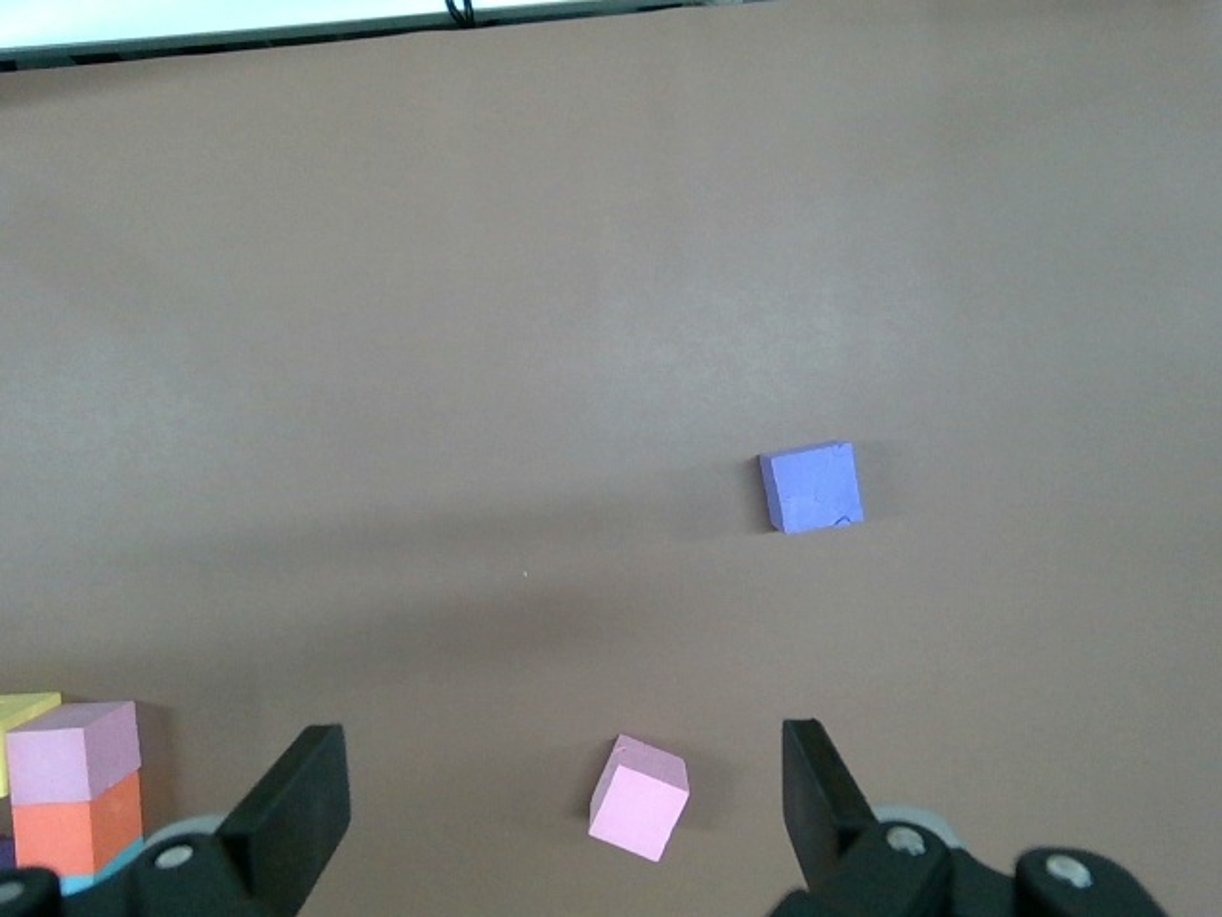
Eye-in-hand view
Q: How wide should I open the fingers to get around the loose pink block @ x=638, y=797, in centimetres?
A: approx. 6.9 cm
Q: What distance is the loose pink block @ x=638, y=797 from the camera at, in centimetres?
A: approx. 56.3 cm
